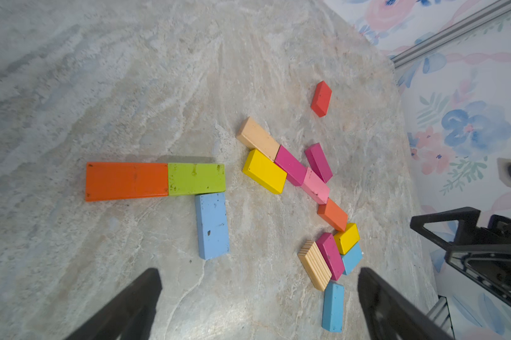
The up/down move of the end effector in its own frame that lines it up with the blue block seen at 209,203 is 4.7 centimetres down.
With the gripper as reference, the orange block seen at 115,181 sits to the left.
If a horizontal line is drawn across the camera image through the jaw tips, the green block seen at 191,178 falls above it.
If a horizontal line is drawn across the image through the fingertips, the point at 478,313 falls below it.
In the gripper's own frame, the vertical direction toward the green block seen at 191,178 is down.
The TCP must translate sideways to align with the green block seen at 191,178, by 6.8 centimetres to the left.
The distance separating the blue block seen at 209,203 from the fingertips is 12.9 centimetres.
